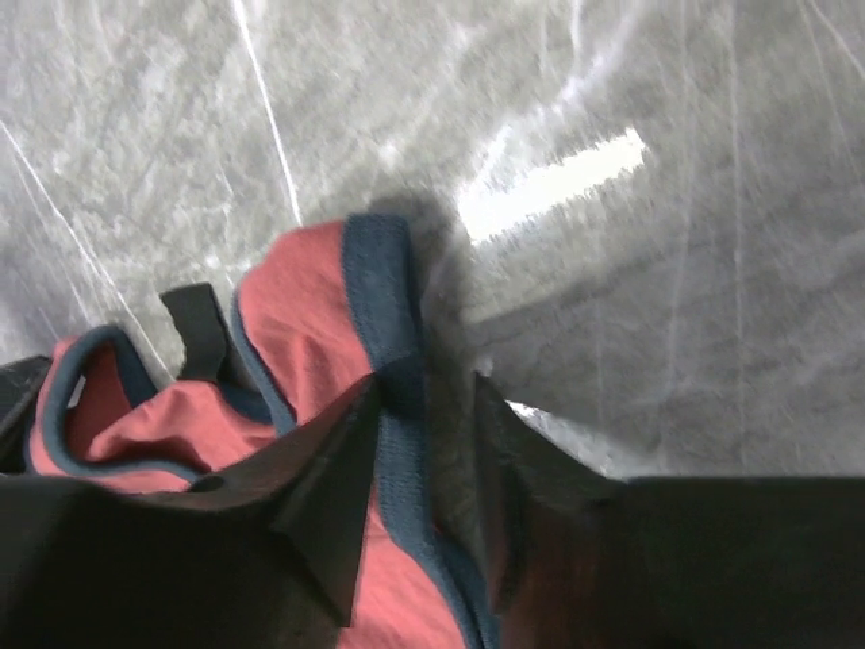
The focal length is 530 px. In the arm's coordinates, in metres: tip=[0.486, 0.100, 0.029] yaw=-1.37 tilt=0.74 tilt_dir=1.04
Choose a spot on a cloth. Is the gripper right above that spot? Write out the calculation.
Cloth: at (326, 317)
Going straight down, the gripper lands at: (424, 387)
Offset right in the image ~ -0.028 m
Offset up in the image ~ 0.019 m
Image right, in the arm's axes = (cos(yaw), sin(yaw)) = (cos(-1.37), sin(-1.37)) = (0.199, -0.980)
Image up, in the arm's axes = (-sin(yaw), cos(yaw)) = (0.980, 0.199)
Move = offset right * image right + offset up * image up = -0.028 * (0.199, -0.980) + 0.019 * (0.980, 0.199) = (0.013, 0.031) m
Target = tip + move = (0.486, 0.100) + (0.013, 0.031) = (0.499, 0.131) m
Distance to move = sqrt(0.013**2 + 0.031**2) = 0.034 m
Lined up (within 0.02 m)? 0.034 >= 0.02, so no
